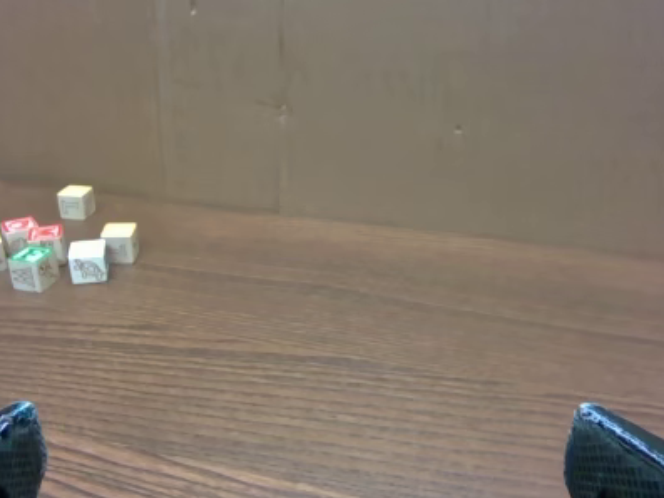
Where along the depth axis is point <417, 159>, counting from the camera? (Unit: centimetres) 59.9 cm.
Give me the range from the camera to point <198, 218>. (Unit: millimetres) 629 mm.
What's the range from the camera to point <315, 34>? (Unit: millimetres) 560 mm.
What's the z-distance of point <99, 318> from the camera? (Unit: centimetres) 43.7 cm.
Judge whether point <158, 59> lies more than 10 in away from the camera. Yes.
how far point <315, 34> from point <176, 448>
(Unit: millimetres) 424 mm.
